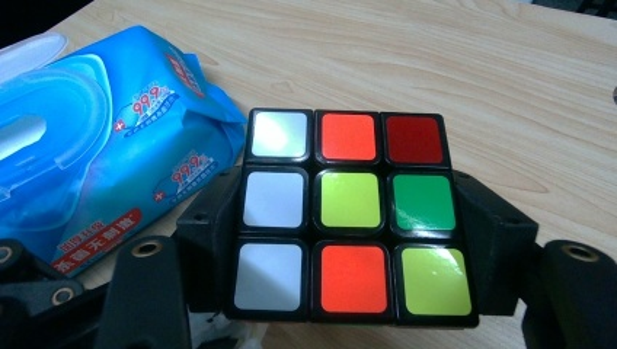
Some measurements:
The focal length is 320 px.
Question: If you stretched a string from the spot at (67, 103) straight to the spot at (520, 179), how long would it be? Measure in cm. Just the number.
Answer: 28.2

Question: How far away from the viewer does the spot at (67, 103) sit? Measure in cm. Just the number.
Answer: 19.0

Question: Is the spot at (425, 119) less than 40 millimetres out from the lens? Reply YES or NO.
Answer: NO

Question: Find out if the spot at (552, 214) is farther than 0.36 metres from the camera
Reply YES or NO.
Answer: NO

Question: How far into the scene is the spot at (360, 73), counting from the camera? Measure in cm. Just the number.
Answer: 26.4

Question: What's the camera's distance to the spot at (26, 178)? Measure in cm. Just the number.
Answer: 16.8

